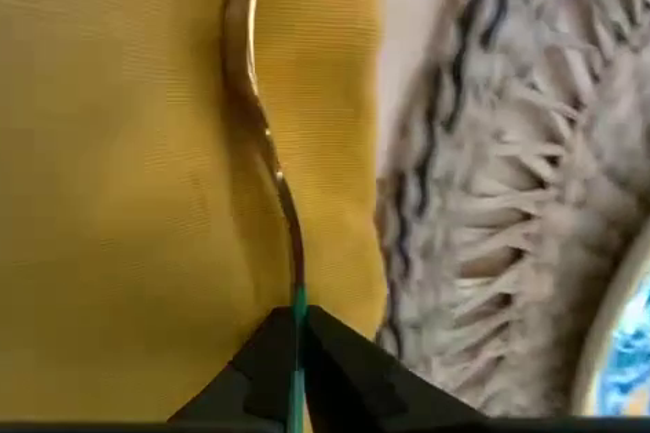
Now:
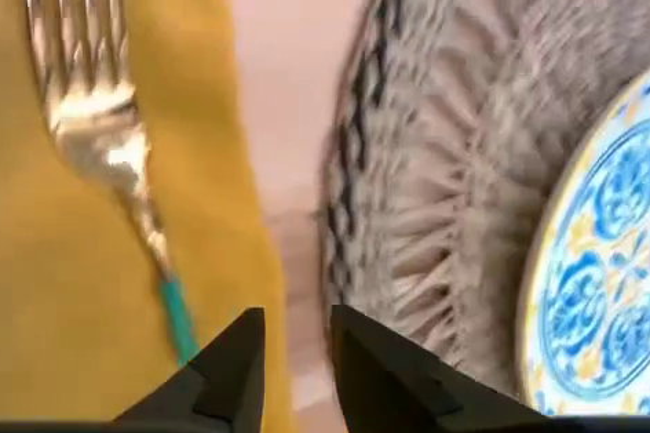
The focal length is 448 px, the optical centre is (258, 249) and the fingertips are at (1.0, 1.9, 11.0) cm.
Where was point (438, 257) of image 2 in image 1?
[510, 259]
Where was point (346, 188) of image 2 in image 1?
[425, 155]
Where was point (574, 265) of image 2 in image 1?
out of view
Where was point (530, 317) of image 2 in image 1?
[606, 349]
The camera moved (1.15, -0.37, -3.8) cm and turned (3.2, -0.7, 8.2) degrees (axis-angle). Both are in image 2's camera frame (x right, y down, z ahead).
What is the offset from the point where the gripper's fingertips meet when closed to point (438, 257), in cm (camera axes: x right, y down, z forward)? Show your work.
Match in image 1: (510, 259)
Lens distortion: small
Corrected for the turn = (510, 259) rotated by (-3.2, 0.7, -8.2) degrees = (518, 247)
Shift in x = 518 - 438 = 80 px
Pixels from centre = 518 - 258 = 260 px
Depth = (focal length * move right - pixels from centre * move ahead) / shift = (448 * 1.15 - 260 * (-3.8)) / 80 = (515.2 - (-988)) / 80 = 1503.2 / 80 = 18.8 cm
Right of the camera = (x - centre x) * depth / focal length = (438 - 258) * 18.8 / 448 = 7.6 cm
Down from the camera = (y - centre y) * depth / focal length = (257 - 249) * 18.8 / 448 = 0.3 cm
Offset = (right, down, depth) - fingertips = (7.6, 0.3, 18.8) - (1.0, 1.9, 11.0) = (6.6, -1.6, 7.8) cm
Would the fingertips close on that exact spot? no
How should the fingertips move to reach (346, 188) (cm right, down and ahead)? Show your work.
Match in image 1: (425, 155)
Lens distortion: small
Corrected for the turn = (425, 155) rotated by (-3.2, 0.7, -8.2) degrees = (416, 157)
Shift in x = 416 - 346 = 70 px
Pixels from centre = 416 - 258 = 158 px
Depth = (focal length * move right - pixels from centre * move ahead) / shift = (448 * 1.15 - 158 * (-3.8)) / 70 = (515.2 - (-600.4)) / 70 = 1115.6 / 70 = 15.9 cm
Right of the camera = (x - centre x) * depth / focal length = (346 - 258) * 15.9 / 448 = 3.1 cm
Down from the camera = (y - centre y) * depth / focal length = (188 - 249) * 15.9 / 448 = -2.2 cm
Offset = (right, down, depth) - fingertips = (3.1, -2.2, 15.9) - (1.0, 1.9, 11.0) = (2.1, -4.1, 4.9) cm
Would the fingertips close on that exact spot? no
